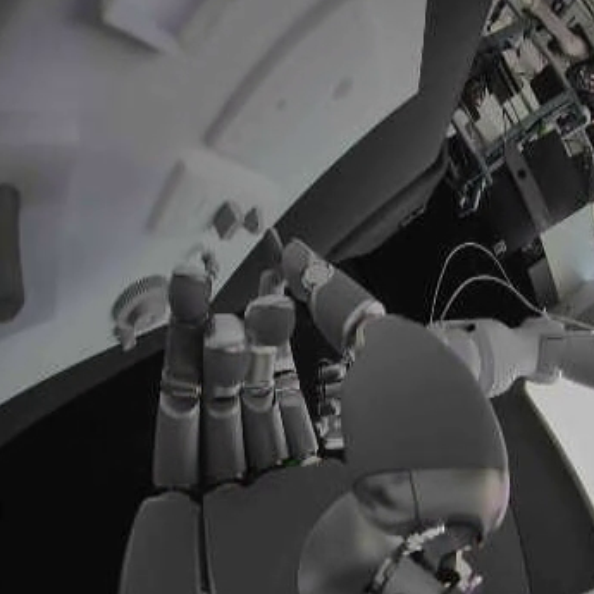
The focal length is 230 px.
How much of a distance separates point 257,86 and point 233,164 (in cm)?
5.2

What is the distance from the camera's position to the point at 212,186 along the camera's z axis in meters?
0.160

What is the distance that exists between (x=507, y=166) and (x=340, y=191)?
44.73 inches

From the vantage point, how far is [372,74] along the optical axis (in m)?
0.151

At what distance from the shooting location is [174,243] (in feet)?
0.603

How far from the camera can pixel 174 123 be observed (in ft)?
0.327

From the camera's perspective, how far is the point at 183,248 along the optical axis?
200mm

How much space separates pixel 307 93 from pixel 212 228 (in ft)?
0.397

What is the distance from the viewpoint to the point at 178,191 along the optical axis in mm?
141

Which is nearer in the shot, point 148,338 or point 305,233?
point 148,338

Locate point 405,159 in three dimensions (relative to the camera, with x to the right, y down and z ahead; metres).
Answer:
(0.208, -0.224, 0.405)

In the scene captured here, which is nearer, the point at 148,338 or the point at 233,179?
the point at 233,179

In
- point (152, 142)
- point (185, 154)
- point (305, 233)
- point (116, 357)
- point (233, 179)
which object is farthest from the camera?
point (305, 233)

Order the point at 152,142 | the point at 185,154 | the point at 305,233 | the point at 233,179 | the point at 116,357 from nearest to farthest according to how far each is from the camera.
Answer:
the point at 152,142
the point at 185,154
the point at 233,179
the point at 116,357
the point at 305,233

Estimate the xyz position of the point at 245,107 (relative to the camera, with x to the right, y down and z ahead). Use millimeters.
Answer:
(-31, -89, 120)

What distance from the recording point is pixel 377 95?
18.0cm

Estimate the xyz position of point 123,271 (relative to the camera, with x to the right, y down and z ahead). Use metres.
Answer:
(-0.136, -0.019, 0.155)

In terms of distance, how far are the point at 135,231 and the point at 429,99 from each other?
340 millimetres

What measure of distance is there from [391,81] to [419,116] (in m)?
0.134

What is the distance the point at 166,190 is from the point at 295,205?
0.185m

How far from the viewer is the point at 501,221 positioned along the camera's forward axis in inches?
35.53

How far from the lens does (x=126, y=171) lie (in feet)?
0.329

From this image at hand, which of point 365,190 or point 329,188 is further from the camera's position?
point 365,190
